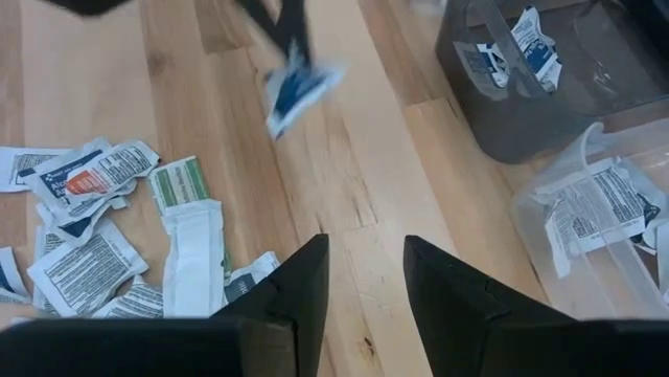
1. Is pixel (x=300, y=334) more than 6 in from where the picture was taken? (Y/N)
N
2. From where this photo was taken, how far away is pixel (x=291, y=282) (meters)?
approx. 0.072 m
